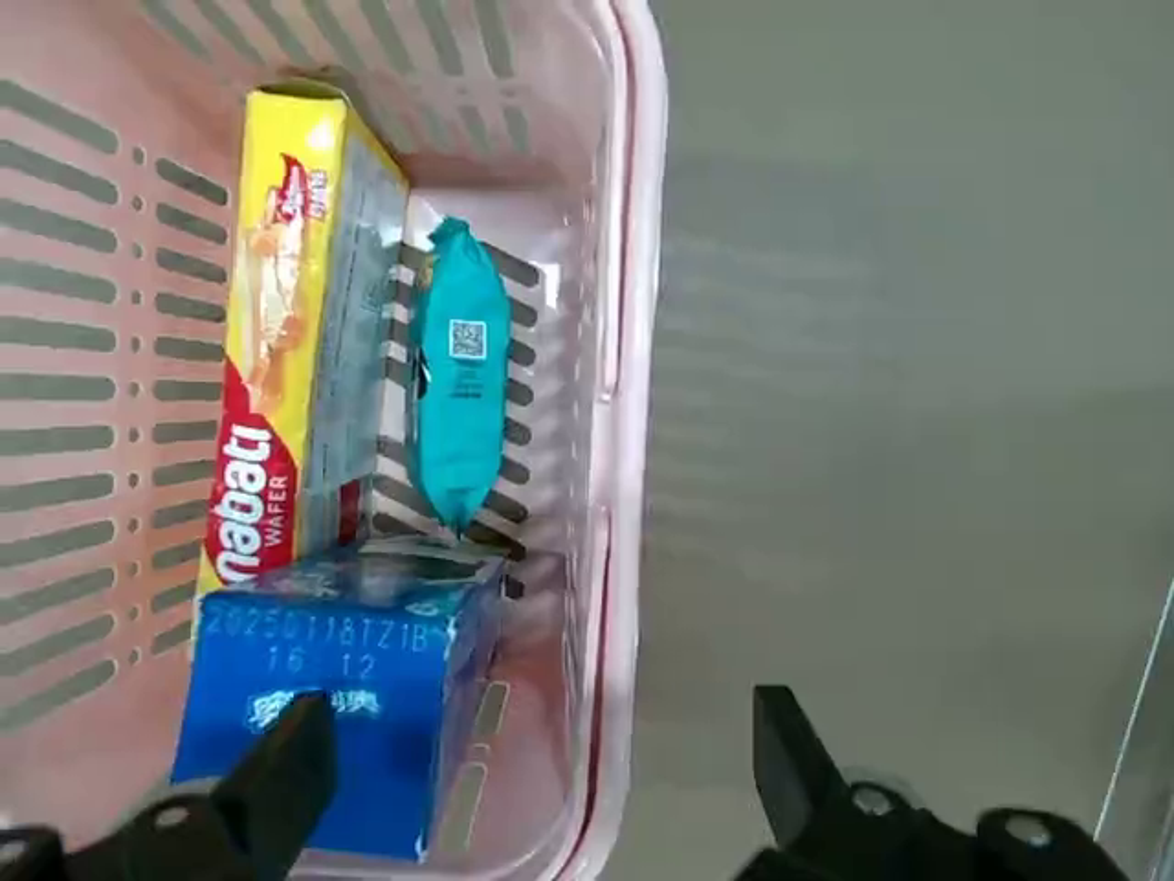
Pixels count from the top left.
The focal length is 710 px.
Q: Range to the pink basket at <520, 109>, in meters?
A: 0.258 meters
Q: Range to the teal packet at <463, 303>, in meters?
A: 0.280 meters
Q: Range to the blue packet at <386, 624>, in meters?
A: 0.161 meters
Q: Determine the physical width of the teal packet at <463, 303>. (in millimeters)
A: 38 millimeters
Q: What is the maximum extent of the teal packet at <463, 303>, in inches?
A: 4.7 inches
